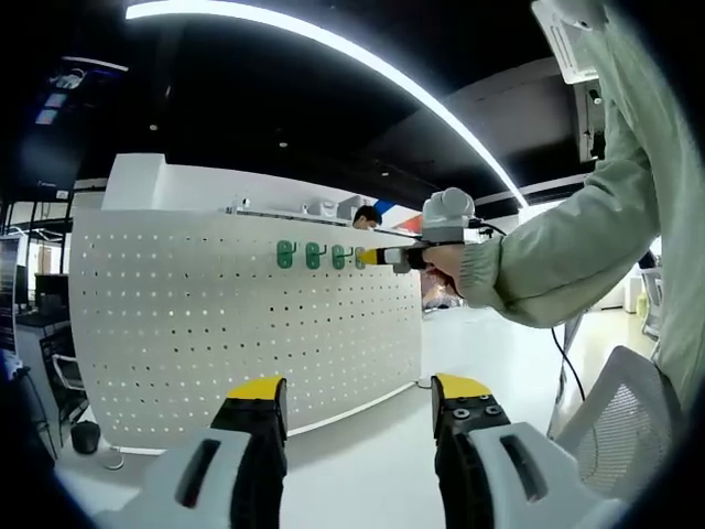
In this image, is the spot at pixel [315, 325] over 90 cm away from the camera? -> no
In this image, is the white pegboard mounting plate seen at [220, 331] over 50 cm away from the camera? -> no
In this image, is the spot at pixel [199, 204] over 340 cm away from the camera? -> no
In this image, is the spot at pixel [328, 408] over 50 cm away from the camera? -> no
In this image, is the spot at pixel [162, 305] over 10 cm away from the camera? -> yes
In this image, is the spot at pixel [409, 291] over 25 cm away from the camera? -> yes
